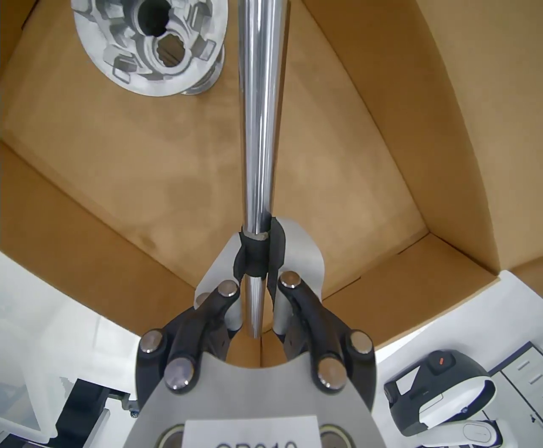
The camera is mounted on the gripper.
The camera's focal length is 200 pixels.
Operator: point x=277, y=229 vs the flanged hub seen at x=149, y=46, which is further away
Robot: point x=277, y=229
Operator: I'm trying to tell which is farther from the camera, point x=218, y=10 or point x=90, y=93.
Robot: point x=90, y=93
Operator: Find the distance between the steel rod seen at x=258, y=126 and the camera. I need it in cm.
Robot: 8.1
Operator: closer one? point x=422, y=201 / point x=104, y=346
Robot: point x=422, y=201
